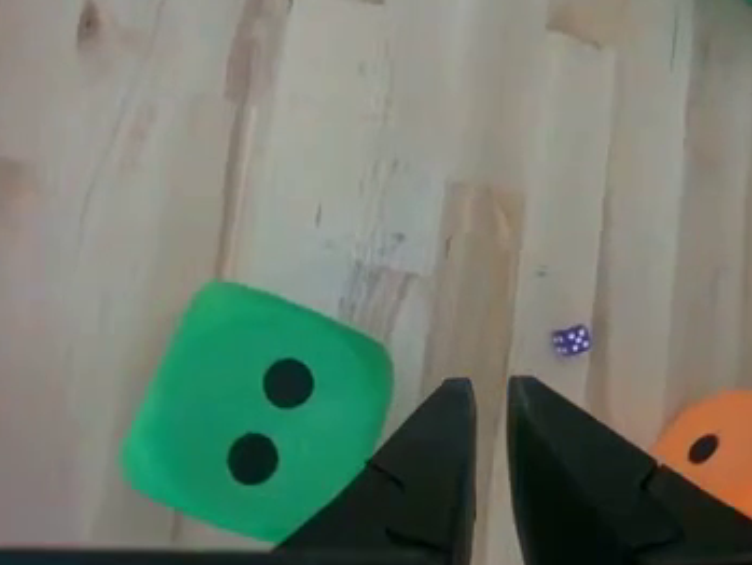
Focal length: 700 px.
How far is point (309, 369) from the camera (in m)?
0.24
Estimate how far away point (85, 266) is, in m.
0.29
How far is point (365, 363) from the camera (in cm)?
24.7
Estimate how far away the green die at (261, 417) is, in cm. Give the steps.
True span ≈ 7.6 cm
Edges: (214, 523), (309, 311)
Span in the image = √((309 − 214)² + (523 − 311)²) = 232 px
Distance = focal length × true span / span in the image = 700 × 7.6 / 232 = 22.9 cm
